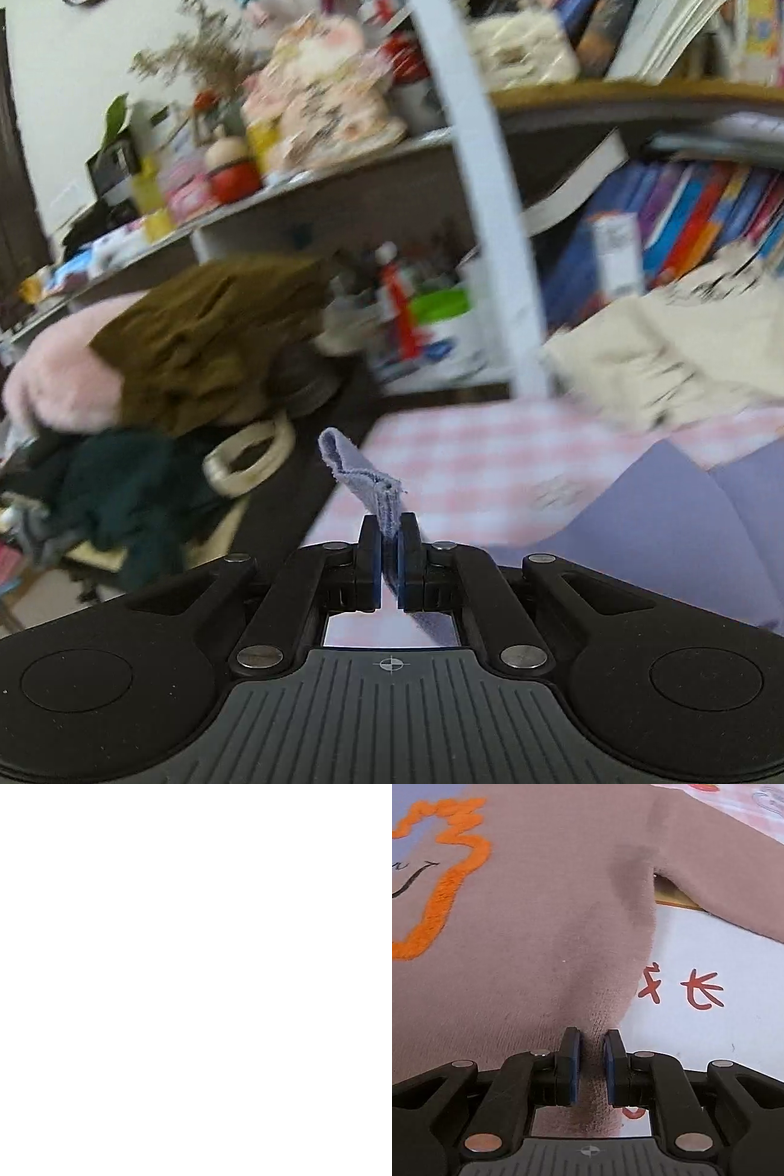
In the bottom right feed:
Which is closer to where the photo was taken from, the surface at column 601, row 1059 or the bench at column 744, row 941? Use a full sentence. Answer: For the surface at column 601, row 1059 versus the bench at column 744, row 941, closer to the camera is the surface at column 601, row 1059.
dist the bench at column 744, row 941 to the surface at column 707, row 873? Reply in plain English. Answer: Straight-line distance, the bench at column 744, row 941 to the surface at column 707, row 873: 0.06 meters.
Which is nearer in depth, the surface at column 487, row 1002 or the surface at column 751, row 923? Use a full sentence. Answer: Comparing the surface at column 487, row 1002 with the surface at column 751, row 923, the nearer to the camera is the surface at column 487, row 1002.
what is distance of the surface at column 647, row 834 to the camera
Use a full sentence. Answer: In camera coordinates, the surface at column 647, row 834 has a depth of 0.26 meters.
